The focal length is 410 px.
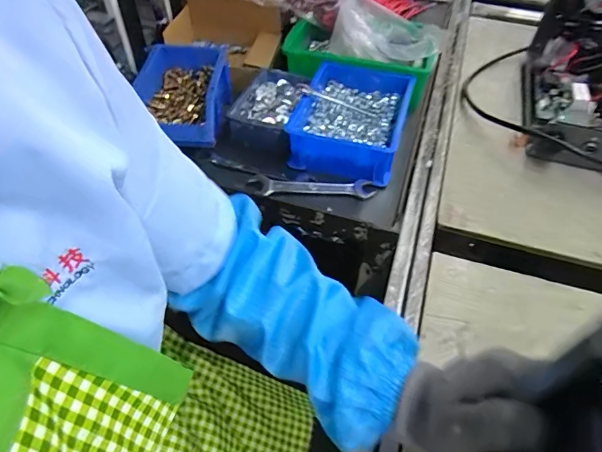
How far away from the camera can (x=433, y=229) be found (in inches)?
20.45

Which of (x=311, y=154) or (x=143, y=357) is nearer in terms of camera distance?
(x=143, y=357)

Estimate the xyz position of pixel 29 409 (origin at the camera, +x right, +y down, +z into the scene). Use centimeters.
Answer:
(-11.4, 7.7, 17.8)

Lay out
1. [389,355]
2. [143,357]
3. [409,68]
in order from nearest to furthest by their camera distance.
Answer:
[143,357]
[389,355]
[409,68]

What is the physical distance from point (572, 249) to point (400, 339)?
318 mm

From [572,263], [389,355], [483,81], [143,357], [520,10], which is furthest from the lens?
[520,10]

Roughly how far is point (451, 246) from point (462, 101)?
1.069 ft

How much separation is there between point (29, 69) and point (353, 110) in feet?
1.642

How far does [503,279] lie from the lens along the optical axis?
46.3 centimetres

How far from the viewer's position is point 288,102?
24.53 inches

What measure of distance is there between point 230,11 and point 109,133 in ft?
2.030

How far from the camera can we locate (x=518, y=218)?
0.519 m

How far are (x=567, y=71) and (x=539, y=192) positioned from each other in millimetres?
280

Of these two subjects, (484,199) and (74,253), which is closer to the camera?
(74,253)

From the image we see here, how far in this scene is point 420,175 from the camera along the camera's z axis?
0.588 meters

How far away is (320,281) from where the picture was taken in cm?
33.2

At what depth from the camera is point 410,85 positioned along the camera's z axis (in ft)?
2.055

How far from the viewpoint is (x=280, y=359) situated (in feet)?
1.093

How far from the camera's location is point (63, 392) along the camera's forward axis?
0.200m

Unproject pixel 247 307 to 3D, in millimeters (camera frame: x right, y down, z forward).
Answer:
(-42, 66, 334)

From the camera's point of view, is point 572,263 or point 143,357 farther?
point 572,263

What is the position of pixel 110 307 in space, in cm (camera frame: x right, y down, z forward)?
(-10.6, 4.6, 23.7)

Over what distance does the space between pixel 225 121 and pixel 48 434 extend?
1.522 ft
